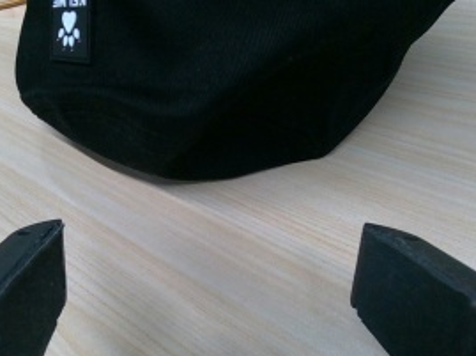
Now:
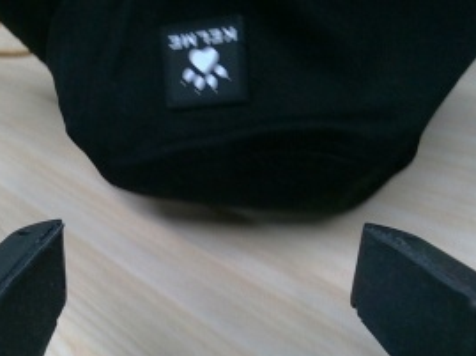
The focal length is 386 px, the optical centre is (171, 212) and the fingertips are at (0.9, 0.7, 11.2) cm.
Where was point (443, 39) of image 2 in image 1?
out of view
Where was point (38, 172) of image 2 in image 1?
[4, 127]
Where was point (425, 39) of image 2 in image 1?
out of view
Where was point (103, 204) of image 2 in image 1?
[73, 157]
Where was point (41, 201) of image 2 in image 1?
[7, 155]
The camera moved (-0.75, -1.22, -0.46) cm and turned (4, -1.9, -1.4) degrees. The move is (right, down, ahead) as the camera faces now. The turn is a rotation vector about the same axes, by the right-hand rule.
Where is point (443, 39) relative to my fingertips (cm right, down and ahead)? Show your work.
Match in image 1: out of view, so can't triangulate
Depth by eye ≈ 14.0 cm
Right of the camera = (x − centre x) × depth ÷ focal length = (443 − 171) × 14.0 ÷ 386 = 9.9 cm
Down from the camera = (y − centre y) × depth ÷ focal length = (39 − 212) × 14.0 ÷ 386 = -6.3 cm
Offset = (right, down, depth) − fingertips = (9.9, -6.3, 14.0) − (0.9, 0.7, 11.2) = (9.0, -7.0, 2.8) cm
Between the fingers? no
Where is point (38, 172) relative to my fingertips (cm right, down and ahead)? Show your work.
Match in image 1: (4, 127)
Lens distortion: small
Without the rotation = (4, 127) rotated by (-4, 1.9, 1.4) degrees = (23, 152)
Shift in y = 152 − 172 = -20 px
Pixels from centre = 152 − 212 = -60 px
Depth = (focal length × move down − pixels from centre × move ahead) ÷ shift = (386 × (-1.22) − (-60) × (-0.46)) ÷ (-20) = (-470.92 − 27.6) ÷ (-20) = -498.52 ÷ (-20) = 24.9 cm
Right of the camera = (x − centre x) × depth ÷ focal length = (38 − 171) × 24.9 ÷ 386 = -8.6 cm
Down from the camera = (y − centre y) × depth ÷ focal length = (172 − 212) × 24.9 ÷ 386 = -2.6 cm
Offset = (right, down, depth) − fingertips = (-8.6, -2.6, 24.9) − (0.9, 0.7, 11.2) = (-9.5, -3.3, 13.7) cm
Between the fingers? no
